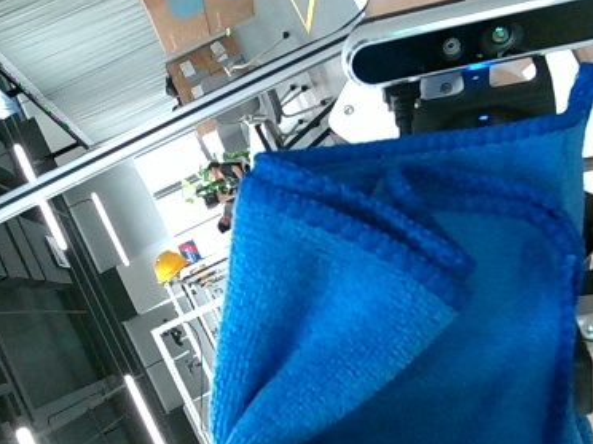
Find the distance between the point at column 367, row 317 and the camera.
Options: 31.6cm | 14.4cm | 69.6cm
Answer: 14.4cm
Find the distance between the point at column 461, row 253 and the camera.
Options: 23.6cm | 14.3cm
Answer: 14.3cm
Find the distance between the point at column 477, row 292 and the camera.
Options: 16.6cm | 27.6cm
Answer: 16.6cm
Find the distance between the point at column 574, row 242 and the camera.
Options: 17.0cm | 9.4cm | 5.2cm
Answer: 17.0cm
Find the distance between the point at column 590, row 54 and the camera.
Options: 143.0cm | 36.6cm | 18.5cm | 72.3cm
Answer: 72.3cm
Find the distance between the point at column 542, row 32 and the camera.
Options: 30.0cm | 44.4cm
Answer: 30.0cm
